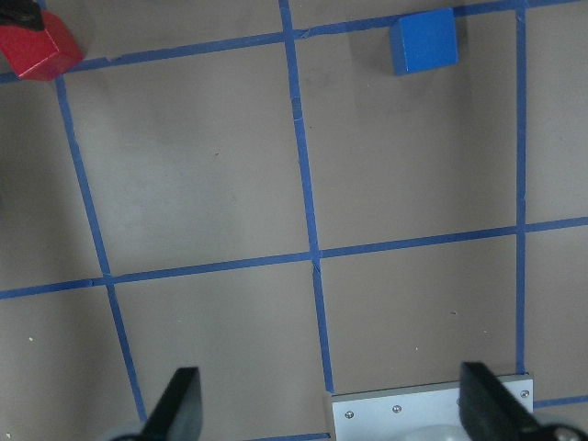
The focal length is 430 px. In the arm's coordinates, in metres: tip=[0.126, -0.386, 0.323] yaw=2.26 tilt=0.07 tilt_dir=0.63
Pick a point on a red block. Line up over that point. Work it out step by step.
Red block: pixel (39, 55)
Going straight down, the gripper lands at: (308, 217)
Offset right in the picture ≈ -0.250 m
Offset up in the picture ≈ 0.170 m
Picture right, in the arm's axes = (cos(yaw), sin(yaw)) = (cos(2.26), sin(2.26)) = (-0.636, 0.772)
Picture up, in the arm's axes = (-sin(yaw), cos(yaw)) = (-0.772, -0.636)
Move = offset right × picture right + offset up × picture up = -0.250 × (-0.636, 0.772) + 0.170 × (-0.772, -0.636) = (0.028, -0.301) m
Target = tip + move = (0.126, -0.386) + (0.028, -0.301) = (0.154, -0.687) m
Distance to move = √(0.028² + (-0.301)²) = 0.302 m
Lined up already (within 0.02 m)? 0.302 ≥ 0.02, so no
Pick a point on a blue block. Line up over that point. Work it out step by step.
Blue block: pixel (424, 39)
Going straight down, the gripper lands at: (308, 217)
Offset right in the picture ≈ 0.108 m
Offset up in the picture ≈ 0.177 m
Picture right, in the arm's axes = (cos(yaw), sin(yaw)) = (cos(2.26), sin(2.26)) = (-0.636, 0.772)
Picture up, in the arm's axes = (-sin(yaw), cos(yaw)) = (-0.772, -0.636)
Move = offset right × picture right + offset up × picture up = 0.108 × (-0.636, 0.772) + 0.177 × (-0.772, -0.636) = (-0.205, -0.029) m
Target = tip + move = (0.126, -0.386) + (-0.205, -0.029) = (-0.079, -0.415) m
Distance to move = √((-0.205)² + (-0.029)²) = 0.207 m
Lined up already (within 0.02 m)? 0.207 ≥ 0.02, so no
